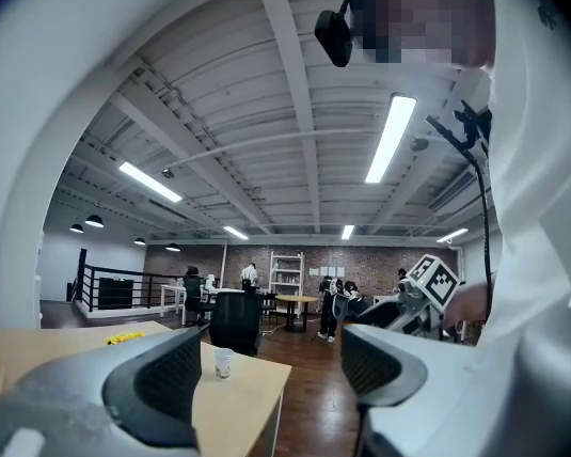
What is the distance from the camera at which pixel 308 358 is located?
1914mm

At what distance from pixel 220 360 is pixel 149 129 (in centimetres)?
228.6

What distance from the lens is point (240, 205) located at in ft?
11.054

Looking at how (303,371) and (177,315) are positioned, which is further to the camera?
(177,315)

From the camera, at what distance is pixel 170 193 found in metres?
2.293

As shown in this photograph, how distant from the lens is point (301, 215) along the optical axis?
4.479m

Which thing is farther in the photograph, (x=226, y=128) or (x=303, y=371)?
(x=226, y=128)

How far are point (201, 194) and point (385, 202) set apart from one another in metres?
4.272

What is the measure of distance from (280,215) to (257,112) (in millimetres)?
3034

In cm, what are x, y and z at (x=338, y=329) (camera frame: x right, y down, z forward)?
(126.4, 225.8, 320.4)

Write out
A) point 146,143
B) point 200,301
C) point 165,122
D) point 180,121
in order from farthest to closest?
point 200,301 → point 146,143 → point 180,121 → point 165,122

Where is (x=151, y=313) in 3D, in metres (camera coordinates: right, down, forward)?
(-3.142, 1.965, 2.708)

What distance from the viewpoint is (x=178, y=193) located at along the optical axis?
2437mm

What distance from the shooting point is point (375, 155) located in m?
1.545

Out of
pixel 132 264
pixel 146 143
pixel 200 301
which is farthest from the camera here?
pixel 132 264

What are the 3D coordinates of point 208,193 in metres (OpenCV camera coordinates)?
(-1.768, -0.838, 3.475)

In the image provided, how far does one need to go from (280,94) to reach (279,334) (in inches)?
150.95

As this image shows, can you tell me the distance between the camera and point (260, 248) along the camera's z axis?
5.315 metres

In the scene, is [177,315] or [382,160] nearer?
[382,160]

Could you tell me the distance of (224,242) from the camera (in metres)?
5.312

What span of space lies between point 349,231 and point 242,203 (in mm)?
2551

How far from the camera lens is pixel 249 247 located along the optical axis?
17.595 ft

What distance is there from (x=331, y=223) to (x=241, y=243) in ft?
9.969
